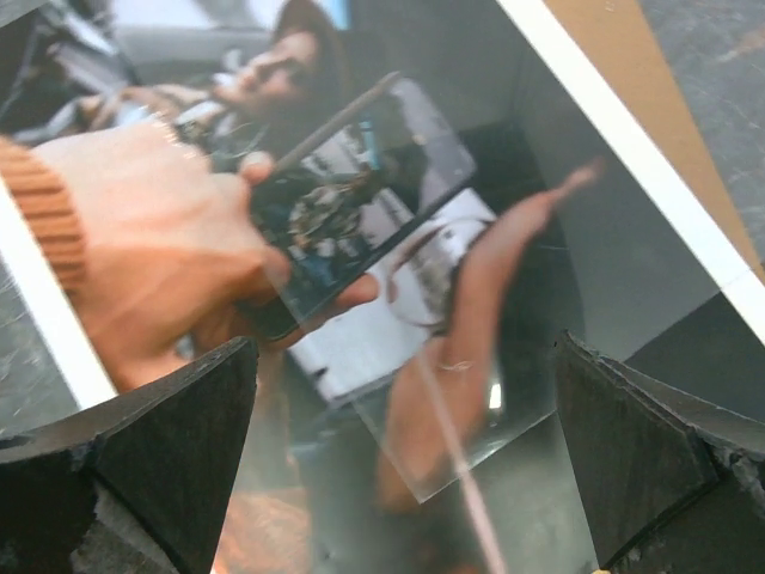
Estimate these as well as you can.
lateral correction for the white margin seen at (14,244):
Left.
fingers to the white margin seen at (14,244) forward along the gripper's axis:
10 cm.
